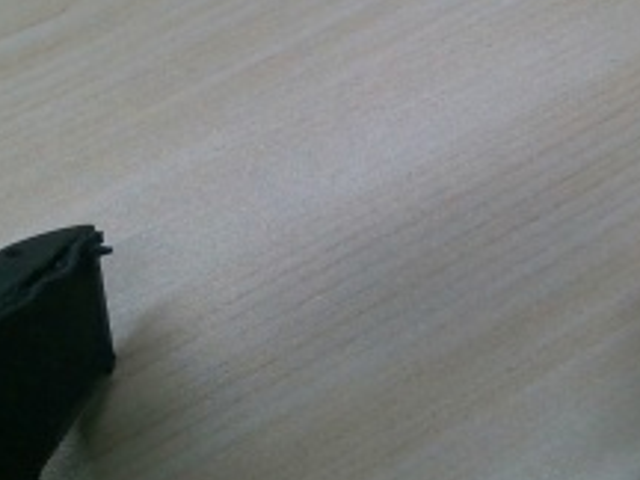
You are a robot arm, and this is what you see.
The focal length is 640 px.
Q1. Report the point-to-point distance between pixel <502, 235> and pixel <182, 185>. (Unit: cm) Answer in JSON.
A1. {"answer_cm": 5.5}

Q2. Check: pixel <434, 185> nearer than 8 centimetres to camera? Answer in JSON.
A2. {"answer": false}

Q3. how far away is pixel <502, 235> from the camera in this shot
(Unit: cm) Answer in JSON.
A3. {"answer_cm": 10.6}

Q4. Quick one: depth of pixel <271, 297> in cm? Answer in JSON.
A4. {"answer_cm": 10.4}

